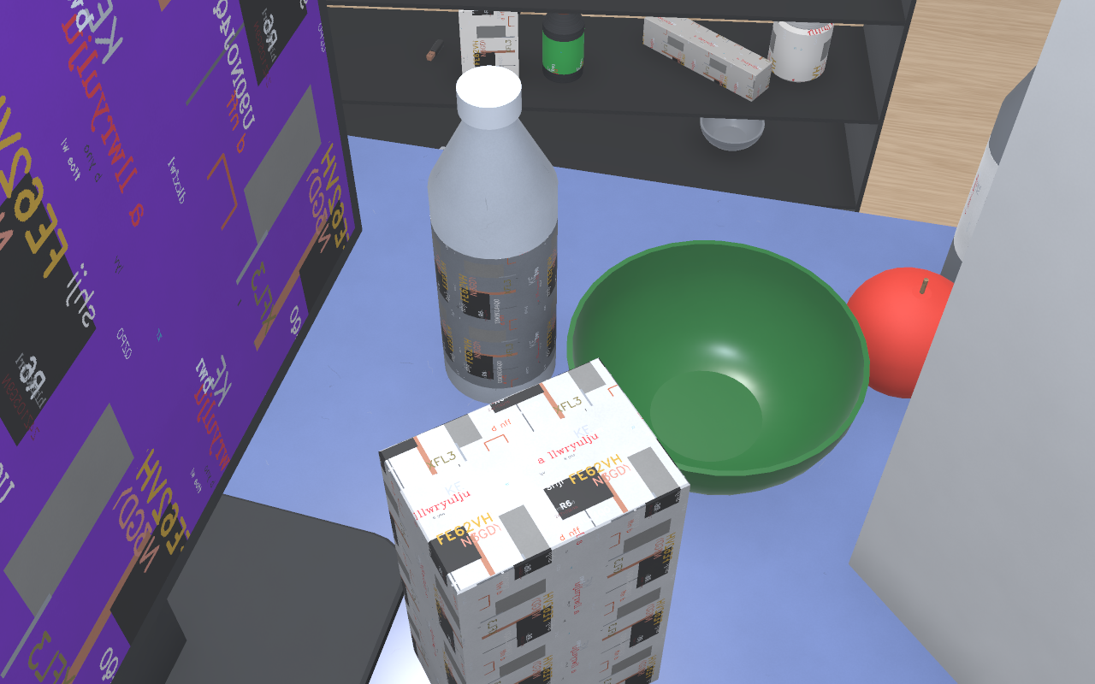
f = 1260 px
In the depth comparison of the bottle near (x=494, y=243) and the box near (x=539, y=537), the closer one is the box.
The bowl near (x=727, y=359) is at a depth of 72.8 cm.
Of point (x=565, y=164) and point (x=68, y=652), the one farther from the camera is point (x=565, y=164).
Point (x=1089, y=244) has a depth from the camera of 41.6 cm.
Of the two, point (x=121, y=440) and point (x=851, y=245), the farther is point (x=851, y=245).
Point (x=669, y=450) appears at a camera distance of 69.0 cm.
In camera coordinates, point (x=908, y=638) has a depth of 62.5 cm.
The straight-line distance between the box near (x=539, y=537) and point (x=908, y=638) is 25.6 cm.
